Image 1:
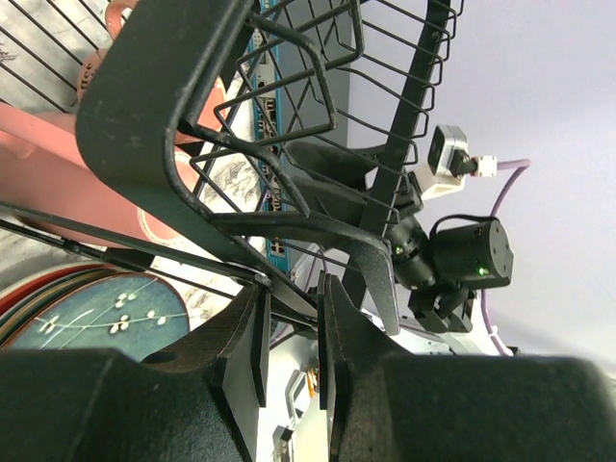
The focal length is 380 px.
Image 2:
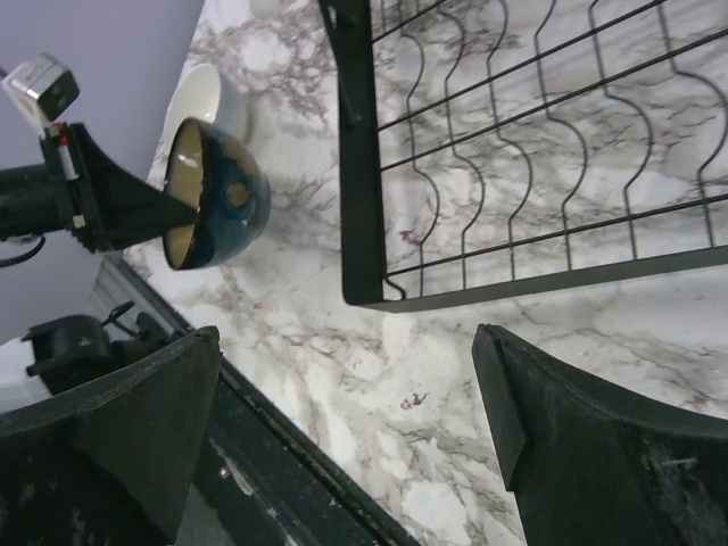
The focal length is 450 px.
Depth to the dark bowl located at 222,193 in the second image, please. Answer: about 0.318m
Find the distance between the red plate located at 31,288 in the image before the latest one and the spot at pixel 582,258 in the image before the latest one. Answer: about 0.885m
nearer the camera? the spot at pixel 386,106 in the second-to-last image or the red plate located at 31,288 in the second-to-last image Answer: the red plate located at 31,288 in the second-to-last image
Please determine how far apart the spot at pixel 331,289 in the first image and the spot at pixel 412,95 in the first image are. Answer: about 0.220m
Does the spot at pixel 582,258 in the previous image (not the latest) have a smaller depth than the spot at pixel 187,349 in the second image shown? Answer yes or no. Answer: no
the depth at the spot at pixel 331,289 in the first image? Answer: about 0.121m
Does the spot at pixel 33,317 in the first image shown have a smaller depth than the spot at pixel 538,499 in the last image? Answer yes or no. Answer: no
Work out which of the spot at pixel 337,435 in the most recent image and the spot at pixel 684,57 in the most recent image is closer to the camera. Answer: the spot at pixel 684,57 in the most recent image
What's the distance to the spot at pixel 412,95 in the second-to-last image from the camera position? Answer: about 0.287m
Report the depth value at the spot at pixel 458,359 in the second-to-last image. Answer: about 0.033m
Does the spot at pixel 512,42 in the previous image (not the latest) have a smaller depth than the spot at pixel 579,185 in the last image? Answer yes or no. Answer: no
